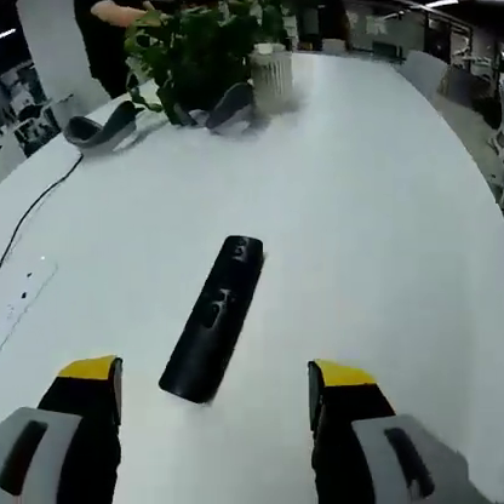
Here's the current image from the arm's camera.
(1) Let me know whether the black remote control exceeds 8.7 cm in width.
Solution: No.
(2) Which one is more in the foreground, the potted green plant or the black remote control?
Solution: Looks like the black remote control.
